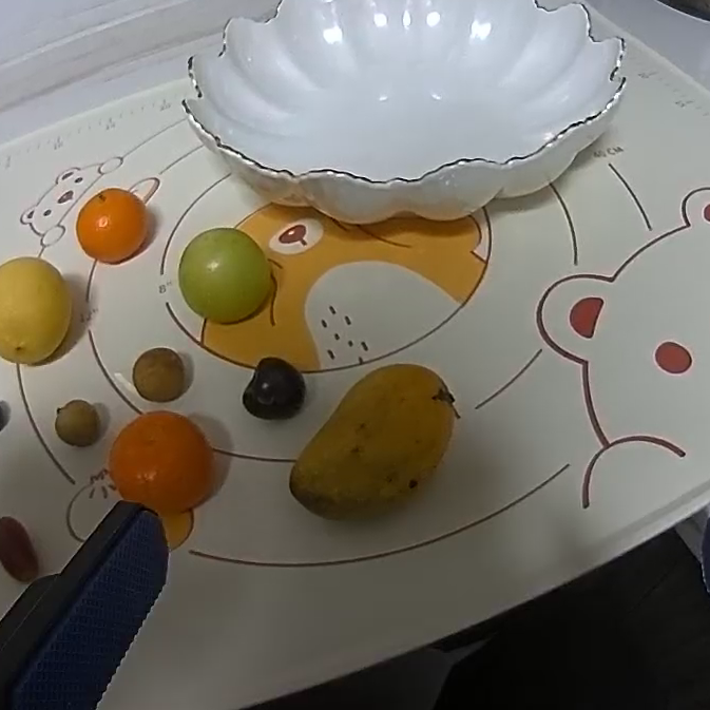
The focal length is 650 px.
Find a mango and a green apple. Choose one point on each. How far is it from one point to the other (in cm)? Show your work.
Mango: at (375, 439), depth ~ 25.0 cm
Green apple: at (225, 272), depth ~ 31.1 cm
Difference in the image plane ~ 10.6 cm
Depth difference = 31.1 - 25.0 = 6.1 cm
Total distance = sqrt(difference in the image plane**2 + depth difference**2) = sqrt(10.6**2 + 6.1**2) = 12.2 cm
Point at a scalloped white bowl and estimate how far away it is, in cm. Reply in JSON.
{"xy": [404, 85], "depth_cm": 47.4}
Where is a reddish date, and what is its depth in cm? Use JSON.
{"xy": [14, 547], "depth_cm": 23.3}
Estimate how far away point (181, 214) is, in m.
0.396
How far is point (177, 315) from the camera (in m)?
0.339
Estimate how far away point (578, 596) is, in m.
0.248
